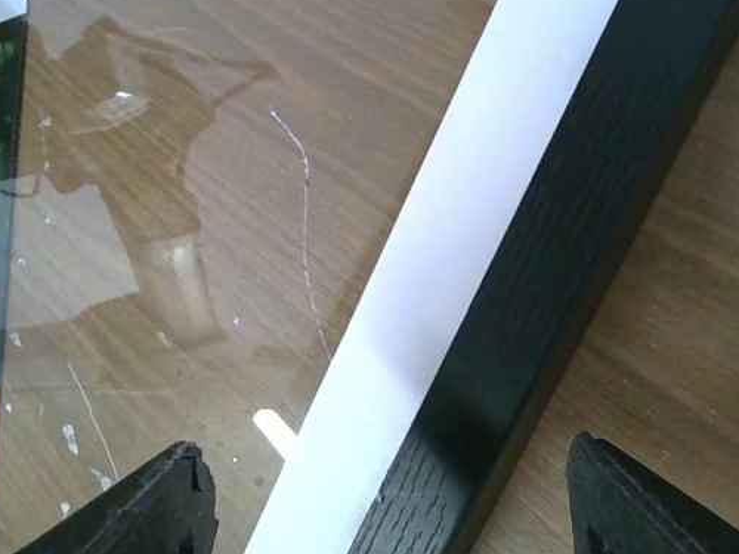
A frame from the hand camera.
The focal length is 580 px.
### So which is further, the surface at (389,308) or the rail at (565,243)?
the surface at (389,308)

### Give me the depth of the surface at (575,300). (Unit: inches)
4.0 inches

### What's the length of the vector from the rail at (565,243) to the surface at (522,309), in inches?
0.6 inches

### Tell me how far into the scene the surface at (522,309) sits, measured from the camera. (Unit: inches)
4.2 inches

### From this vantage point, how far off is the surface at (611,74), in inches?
4.0 inches

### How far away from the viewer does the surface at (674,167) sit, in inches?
4.7 inches

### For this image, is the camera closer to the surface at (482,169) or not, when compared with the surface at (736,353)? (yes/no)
no

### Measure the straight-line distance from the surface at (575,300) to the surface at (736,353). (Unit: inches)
1.5 inches

